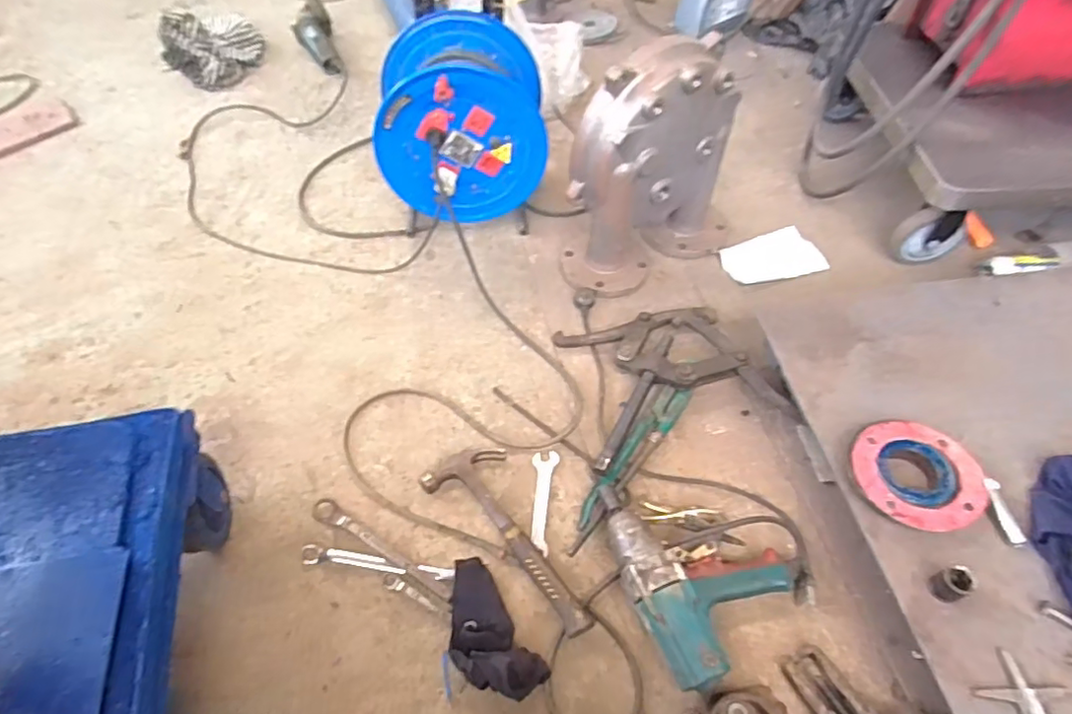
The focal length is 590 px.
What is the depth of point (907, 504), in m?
0.747
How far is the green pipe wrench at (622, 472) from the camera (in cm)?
90.5
